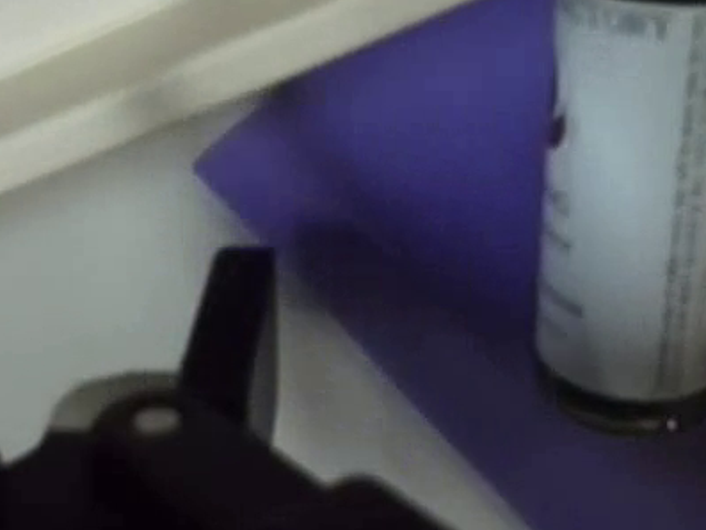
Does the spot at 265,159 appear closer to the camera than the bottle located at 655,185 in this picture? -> nope
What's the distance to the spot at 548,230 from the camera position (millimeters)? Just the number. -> 158
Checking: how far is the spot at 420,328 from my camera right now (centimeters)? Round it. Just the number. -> 18
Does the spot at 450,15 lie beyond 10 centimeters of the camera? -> yep
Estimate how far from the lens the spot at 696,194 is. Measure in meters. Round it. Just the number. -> 0.15
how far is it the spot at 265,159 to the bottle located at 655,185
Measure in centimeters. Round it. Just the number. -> 5
